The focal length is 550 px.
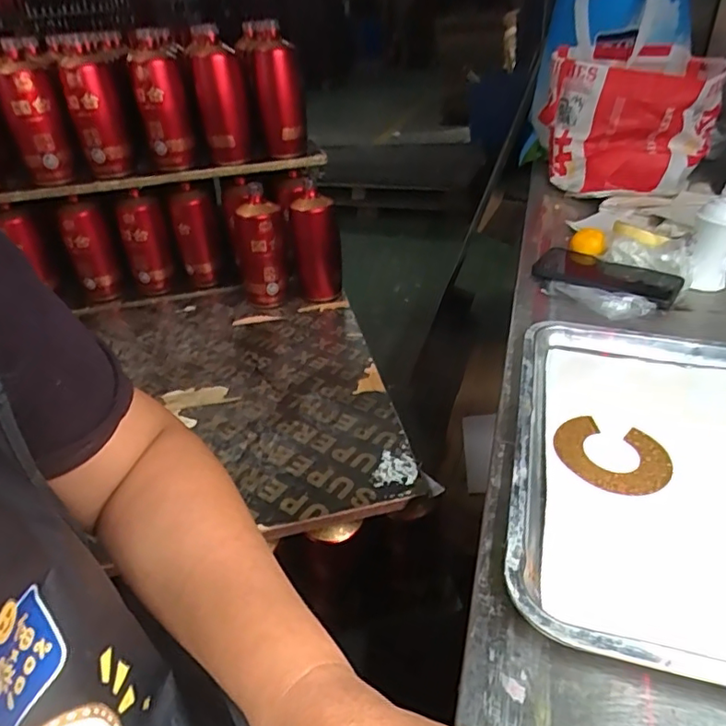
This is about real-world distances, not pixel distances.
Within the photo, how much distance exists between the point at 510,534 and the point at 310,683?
0.178m

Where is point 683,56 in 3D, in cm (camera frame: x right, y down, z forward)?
(63.3, -60.6, 108.8)

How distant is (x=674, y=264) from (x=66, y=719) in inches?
28.65

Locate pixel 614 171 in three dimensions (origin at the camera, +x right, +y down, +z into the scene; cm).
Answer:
(46.2, -35.2, 101.3)

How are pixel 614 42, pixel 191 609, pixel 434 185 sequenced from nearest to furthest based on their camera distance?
1. pixel 191 609
2. pixel 614 42
3. pixel 434 185

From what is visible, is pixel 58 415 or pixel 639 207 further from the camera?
pixel 639 207

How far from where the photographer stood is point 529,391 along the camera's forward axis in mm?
462

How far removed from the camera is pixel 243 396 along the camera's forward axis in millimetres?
761

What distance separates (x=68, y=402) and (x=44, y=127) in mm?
841

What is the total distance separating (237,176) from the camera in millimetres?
1026

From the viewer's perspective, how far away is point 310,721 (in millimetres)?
185

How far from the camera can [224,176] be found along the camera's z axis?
1011mm

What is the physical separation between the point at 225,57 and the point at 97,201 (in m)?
0.348

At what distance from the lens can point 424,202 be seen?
9.326ft

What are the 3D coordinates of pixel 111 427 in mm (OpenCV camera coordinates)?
(-135, 34, 296)

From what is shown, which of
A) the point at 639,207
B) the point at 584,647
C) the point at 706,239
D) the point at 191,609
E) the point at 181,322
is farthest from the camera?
the point at 181,322

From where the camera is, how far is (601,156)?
38.48 inches

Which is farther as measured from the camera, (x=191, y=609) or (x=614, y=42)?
(x=614, y=42)

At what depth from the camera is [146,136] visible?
956mm

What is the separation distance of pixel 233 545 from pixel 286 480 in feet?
1.141

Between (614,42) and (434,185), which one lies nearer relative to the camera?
(614,42)

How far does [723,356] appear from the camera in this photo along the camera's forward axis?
0.523 meters

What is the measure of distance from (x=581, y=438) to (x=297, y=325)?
58.7 cm
